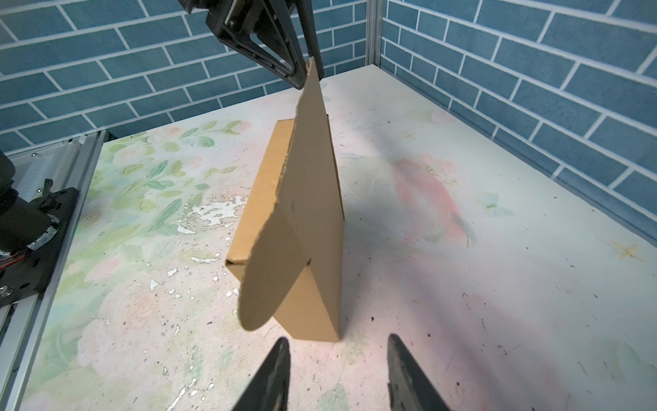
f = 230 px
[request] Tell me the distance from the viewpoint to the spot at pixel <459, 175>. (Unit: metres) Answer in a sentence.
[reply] The distance from the camera to the spot at pixel <459, 175> comes out to 0.382 meters.
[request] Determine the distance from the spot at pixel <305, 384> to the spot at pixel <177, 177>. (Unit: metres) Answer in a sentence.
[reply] The estimated distance from the spot at pixel <177, 177> to the spot at pixel <305, 384> is 0.398 meters.
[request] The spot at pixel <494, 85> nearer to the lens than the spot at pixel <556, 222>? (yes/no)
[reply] no
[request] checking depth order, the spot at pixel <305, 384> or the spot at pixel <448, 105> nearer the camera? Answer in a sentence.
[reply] The nearer to the camera, of the spot at pixel <305, 384> and the spot at pixel <448, 105>, is the spot at pixel <305, 384>.
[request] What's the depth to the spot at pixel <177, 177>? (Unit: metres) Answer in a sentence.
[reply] From the viewpoint of this photo, the spot at pixel <177, 177> is 0.429 meters away.
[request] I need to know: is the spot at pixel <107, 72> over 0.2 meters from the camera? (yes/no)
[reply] yes
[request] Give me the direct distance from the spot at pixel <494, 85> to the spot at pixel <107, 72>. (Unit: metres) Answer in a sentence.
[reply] Measured point to point, the spot at pixel <494, 85> and the spot at pixel <107, 72> are 0.785 meters apart.
